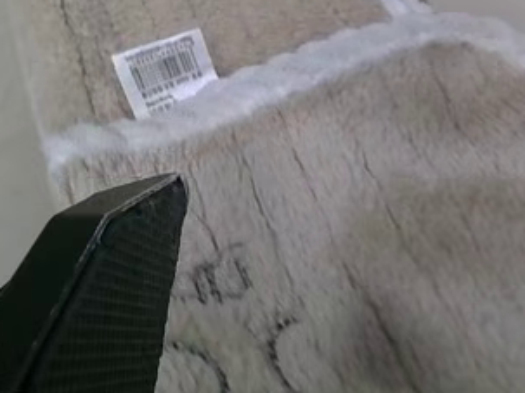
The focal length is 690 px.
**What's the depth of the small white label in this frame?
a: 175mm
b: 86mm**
a

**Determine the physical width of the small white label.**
23mm.

